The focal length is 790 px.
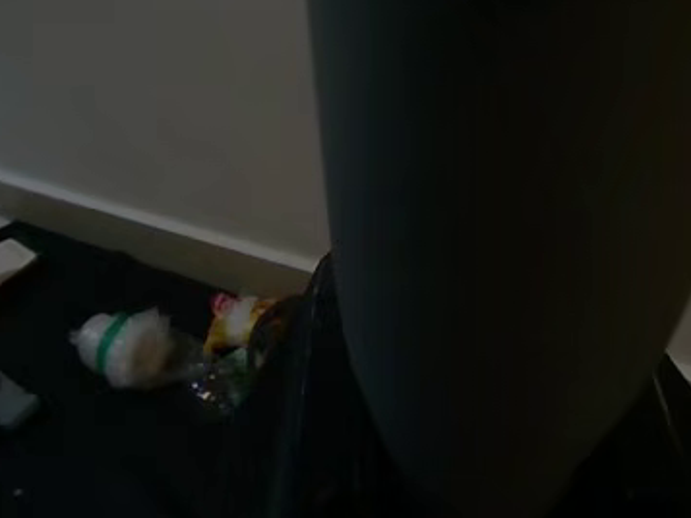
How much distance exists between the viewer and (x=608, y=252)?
0.196 feet

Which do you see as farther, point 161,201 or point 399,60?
point 161,201

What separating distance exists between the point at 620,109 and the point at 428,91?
0.043 feet

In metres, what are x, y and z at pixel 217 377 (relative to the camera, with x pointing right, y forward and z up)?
(-0.125, 0.792, -0.115)

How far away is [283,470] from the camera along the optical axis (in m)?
0.064

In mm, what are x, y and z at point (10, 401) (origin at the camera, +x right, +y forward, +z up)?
(-329, 809, -138)

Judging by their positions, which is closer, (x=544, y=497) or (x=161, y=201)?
(x=544, y=497)

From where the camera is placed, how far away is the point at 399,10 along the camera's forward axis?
0.051 m

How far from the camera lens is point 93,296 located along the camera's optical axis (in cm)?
90.0

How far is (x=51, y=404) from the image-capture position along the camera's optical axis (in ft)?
2.668

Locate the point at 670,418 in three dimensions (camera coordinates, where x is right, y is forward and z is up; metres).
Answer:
(0.030, 0.070, -0.015)

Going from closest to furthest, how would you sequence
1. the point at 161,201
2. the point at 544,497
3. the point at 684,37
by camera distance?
the point at 684,37 < the point at 544,497 < the point at 161,201

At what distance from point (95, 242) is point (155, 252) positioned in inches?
3.41

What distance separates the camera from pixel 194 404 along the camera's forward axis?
80.0 centimetres

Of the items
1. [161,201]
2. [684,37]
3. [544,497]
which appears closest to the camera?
[684,37]

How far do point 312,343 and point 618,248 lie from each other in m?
0.029

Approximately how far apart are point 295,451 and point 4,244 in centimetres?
94.3

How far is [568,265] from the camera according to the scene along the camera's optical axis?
60 millimetres

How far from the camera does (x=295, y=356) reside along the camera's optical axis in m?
0.074

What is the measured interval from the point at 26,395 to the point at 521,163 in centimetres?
83.8

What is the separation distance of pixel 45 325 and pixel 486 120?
89.4 cm

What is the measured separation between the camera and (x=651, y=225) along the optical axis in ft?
0.194

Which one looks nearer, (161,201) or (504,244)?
(504,244)
